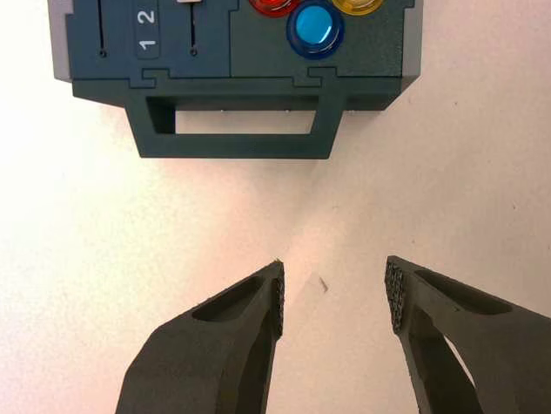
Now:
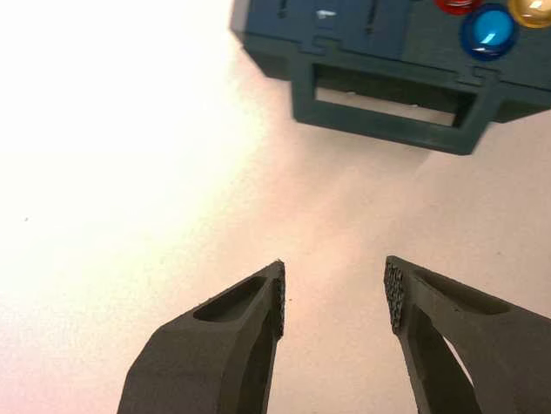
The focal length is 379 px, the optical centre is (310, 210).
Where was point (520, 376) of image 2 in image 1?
on the gripper
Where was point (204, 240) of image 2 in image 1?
[119, 285]
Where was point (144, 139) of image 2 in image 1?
[36, 195]
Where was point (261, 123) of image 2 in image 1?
hidden
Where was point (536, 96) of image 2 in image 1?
[381, 85]
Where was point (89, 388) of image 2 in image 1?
out of view
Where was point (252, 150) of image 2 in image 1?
[144, 186]
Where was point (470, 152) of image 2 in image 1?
[328, 156]
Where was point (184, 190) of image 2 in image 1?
[88, 239]
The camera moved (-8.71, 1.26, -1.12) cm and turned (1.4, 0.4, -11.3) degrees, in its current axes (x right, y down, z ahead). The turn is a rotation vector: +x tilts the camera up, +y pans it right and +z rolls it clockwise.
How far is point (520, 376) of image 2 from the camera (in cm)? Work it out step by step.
Match in image 1: it moves with the camera, so can't triangulate
Depth by eye ≈ 6.9 cm
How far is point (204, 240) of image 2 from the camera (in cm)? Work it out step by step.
Match in image 1: (119, 285)
Lens distortion: small
With the camera's turn undone = (119, 285) rotated by (-1.4, -0.4, 11.3) degrees = (103, 255)
Parallax in x = 103 - 204 = -101 px
Pixels from centre = 103 - 310 = -207 px
Depth = (focal length × move right - pixels from centre × move ahead) / parallax = (379 × (-8.71) - (-207) × (-1.12)) / (-101) = (-3301.09 - 231.84) / (-101) = -3532.93 / (-101) = 35.0 cm
